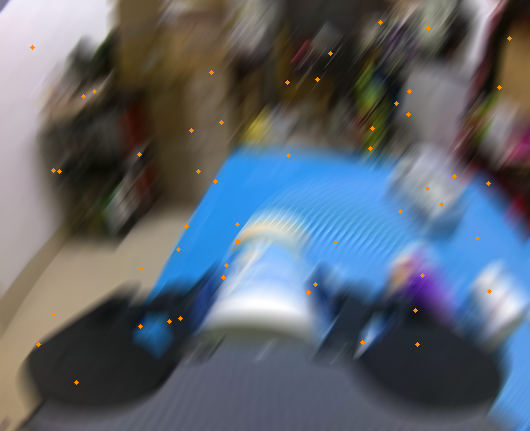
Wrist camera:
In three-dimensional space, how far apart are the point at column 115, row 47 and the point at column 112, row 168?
0.48 meters
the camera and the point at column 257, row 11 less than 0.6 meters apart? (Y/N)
N
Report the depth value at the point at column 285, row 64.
1.62 meters
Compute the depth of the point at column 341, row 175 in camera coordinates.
0.45 meters
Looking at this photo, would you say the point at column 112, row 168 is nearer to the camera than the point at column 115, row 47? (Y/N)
N
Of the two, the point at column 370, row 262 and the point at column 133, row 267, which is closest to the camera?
the point at column 370, row 262
